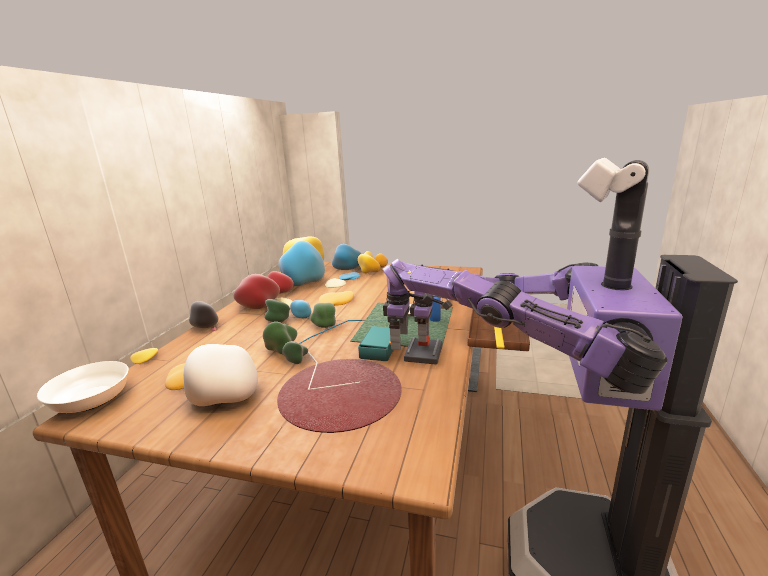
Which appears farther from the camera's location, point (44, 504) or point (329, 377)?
point (44, 504)

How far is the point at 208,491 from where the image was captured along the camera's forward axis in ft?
6.20

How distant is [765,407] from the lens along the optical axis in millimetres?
1806

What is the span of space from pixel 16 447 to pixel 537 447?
7.329ft

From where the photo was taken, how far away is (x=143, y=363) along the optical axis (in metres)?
1.52

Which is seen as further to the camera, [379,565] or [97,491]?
[379,565]

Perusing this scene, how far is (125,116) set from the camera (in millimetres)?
1951

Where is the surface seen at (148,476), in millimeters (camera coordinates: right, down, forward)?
(-1149, 919, 1993)

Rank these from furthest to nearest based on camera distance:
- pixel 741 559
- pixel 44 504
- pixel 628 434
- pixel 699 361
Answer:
pixel 44 504 → pixel 741 559 → pixel 628 434 → pixel 699 361

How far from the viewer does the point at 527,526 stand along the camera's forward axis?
1.38 metres

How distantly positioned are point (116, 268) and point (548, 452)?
2.27 m

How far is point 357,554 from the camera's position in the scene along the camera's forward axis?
5.156ft

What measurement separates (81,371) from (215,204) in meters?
1.47

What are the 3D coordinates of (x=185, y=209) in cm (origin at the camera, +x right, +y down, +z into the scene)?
(-114.4, -45.2, 235.6)

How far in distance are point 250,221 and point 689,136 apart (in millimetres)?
3024

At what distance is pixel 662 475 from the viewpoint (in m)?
1.04

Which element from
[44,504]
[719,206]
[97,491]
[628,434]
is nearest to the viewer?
[628,434]

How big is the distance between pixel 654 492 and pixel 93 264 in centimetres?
224.0

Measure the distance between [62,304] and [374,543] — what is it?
1610mm

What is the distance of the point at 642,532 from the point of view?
3.672 feet

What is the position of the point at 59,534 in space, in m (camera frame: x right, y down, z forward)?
(-1.361, 1.033, 1.714)

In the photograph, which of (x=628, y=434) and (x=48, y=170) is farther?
(x=48, y=170)

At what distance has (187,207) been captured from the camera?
2370 mm
